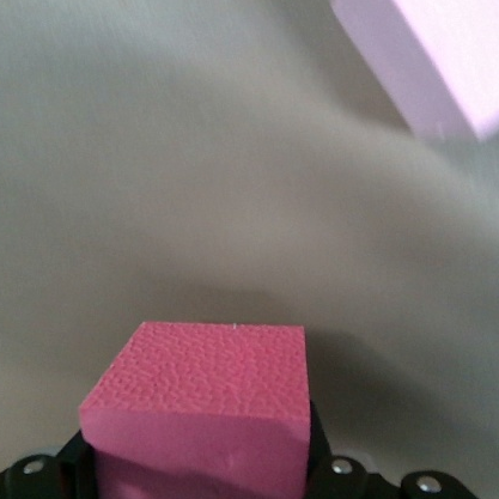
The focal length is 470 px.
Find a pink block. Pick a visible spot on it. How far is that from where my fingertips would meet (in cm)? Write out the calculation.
Where the fingertips would meet: pixel (208, 436), depth ≈ 16.4 cm
Pink block: pixel (194, 420), depth ≈ 11.7 cm
Ahead = object depth − fingertip depth = 11.7 − 16.4 = -4.7 cm
Right of the fingertips ≈ 0.0 cm
Down from the fingertips ≈ -2.2 cm
Distance = √(ahead² + right² + down²) = √((-4.7)² + 0.0² + (-2.2)²) = 5.2 cm
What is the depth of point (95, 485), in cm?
12.7
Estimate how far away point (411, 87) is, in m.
0.15
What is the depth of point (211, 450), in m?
0.12
